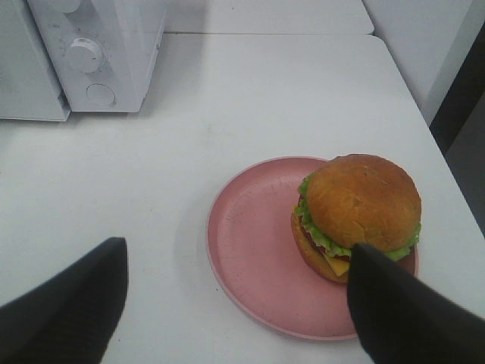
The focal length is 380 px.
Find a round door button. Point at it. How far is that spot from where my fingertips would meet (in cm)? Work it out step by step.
Where the fingertips would meet: at (259, 295), depth ≈ 11.6 cm
Round door button: at (100, 94), depth ≈ 49.3 cm
Forward = object depth - fingertip depth = 49.3 - 11.6 = 37.7 cm
Right of the fingertips ≈ -19.0 cm
Down from the fingertips ≈ -13.4 cm
Distance = √(forward² + right² + down²) = √(37.7² + (-19.0)² + (-13.4)²) = 44.3 cm
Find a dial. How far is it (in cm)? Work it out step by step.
Location: (85, 56)
Edge pixels: (79, 71), (90, 39)
Size in the image = √((90 - 79)² + (71 - 39)²) = 34 px
Actual size ≈ 3.8 cm
Depth = focal length · actual size / size in the image = 380 · 3.8 / 34 = 42.5 cm
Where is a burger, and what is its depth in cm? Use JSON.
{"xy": [361, 199], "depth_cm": 29.2}
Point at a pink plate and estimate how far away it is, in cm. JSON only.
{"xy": [260, 268], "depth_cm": 36.7}
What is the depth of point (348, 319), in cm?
33.1
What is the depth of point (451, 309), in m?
0.083
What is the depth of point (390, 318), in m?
0.107
